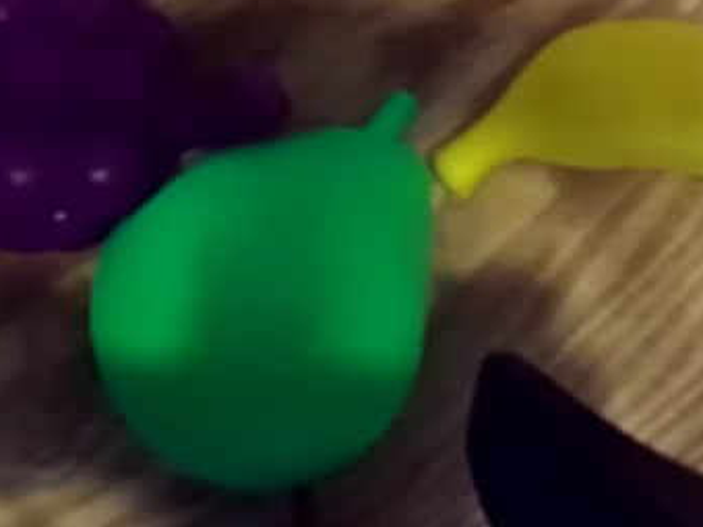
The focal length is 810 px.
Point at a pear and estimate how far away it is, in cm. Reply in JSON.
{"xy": [261, 277], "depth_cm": 13.4}
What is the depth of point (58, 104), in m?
0.146
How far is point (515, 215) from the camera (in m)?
0.182
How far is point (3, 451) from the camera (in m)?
0.186
